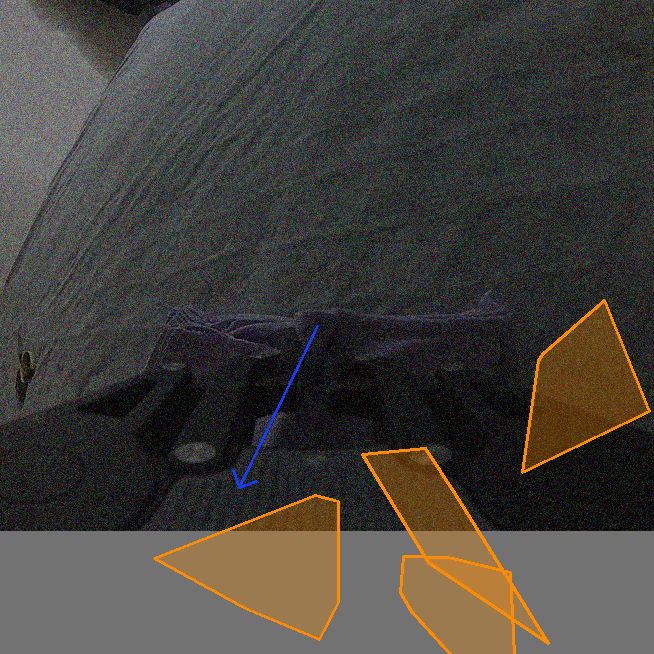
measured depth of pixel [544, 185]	21.1 centimeters
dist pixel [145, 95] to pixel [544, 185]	90.8 centimeters
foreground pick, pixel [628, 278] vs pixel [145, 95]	pixel [628, 278]
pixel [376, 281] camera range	25.2 centimeters
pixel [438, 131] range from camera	27.7 centimeters
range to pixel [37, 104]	146.8 centimeters
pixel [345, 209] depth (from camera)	29.4 centimeters
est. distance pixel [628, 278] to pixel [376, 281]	15.2 centimeters
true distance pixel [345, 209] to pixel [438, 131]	9.1 centimeters
